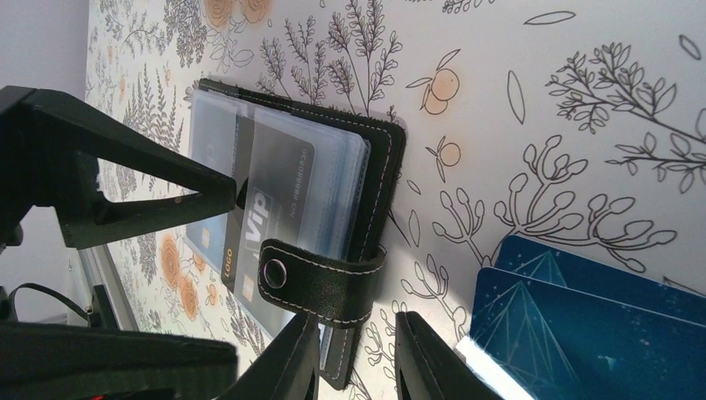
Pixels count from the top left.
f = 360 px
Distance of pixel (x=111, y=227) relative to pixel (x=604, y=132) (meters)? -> That's roughly 0.182 meters.
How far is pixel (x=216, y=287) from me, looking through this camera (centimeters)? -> It's 22.0 centimeters away.
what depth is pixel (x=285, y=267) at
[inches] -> I'd say 4.6 inches.
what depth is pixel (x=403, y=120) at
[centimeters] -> I'd say 11.5 centimeters.
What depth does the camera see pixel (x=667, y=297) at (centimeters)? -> Maybe 7.1 centimeters.
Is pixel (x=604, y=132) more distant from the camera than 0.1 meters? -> no
